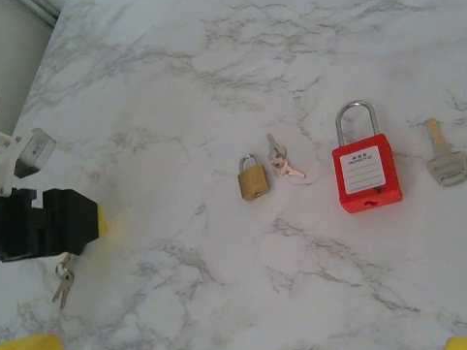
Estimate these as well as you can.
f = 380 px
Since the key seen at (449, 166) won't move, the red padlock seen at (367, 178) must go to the right in the image to meet it.
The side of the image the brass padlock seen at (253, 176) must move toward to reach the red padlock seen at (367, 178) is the right.
